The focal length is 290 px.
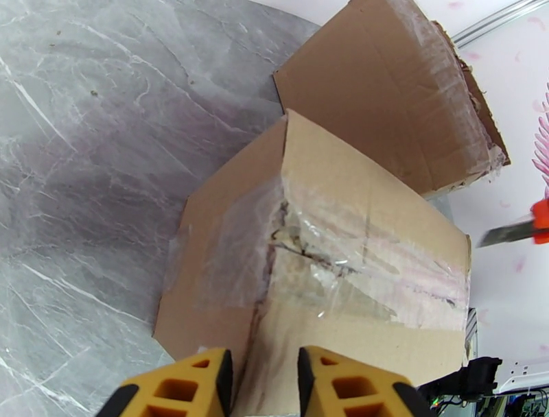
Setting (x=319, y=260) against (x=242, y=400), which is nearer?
(x=242, y=400)

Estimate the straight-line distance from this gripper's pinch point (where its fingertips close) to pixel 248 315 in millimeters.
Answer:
18

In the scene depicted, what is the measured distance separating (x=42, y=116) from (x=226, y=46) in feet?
0.854

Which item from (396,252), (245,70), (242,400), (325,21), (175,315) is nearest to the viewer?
(242,400)

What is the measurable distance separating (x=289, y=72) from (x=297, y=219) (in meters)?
0.307

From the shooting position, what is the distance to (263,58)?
379mm

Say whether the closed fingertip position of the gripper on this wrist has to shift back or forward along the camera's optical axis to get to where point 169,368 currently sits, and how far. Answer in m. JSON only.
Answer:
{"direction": "back", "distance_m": 0.021}

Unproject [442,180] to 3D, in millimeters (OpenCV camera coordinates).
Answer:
(144, -29, 204)

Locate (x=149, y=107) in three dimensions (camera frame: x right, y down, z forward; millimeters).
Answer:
(-123, -112, 266)

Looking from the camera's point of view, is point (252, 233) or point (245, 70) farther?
point (245, 70)

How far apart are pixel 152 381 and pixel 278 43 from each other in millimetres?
480

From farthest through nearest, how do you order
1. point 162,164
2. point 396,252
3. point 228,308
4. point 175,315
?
point 162,164 > point 175,315 > point 396,252 > point 228,308

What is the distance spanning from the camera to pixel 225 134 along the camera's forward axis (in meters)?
0.310

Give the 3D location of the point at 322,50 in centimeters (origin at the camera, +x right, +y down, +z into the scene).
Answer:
(6.4, -19.6, 29.7)

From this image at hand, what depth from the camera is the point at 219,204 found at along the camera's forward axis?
0.532 ft

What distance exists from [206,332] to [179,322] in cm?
4.8

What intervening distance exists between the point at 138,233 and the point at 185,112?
0.457 ft

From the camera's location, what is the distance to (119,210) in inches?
8.98

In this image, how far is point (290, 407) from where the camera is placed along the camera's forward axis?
89mm

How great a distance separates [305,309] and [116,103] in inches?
10.45

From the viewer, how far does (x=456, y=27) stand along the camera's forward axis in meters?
0.508

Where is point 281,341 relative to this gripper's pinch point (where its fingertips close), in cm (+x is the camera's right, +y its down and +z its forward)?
(0.2, -0.3, 0.6)

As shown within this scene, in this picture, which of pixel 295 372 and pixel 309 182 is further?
pixel 309 182

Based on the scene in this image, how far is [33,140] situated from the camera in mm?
189

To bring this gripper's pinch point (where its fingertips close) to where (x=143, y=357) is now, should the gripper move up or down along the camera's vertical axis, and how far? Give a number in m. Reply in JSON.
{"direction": "down", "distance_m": 0.074}

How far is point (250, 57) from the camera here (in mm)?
365

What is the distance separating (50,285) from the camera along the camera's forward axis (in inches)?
6.99
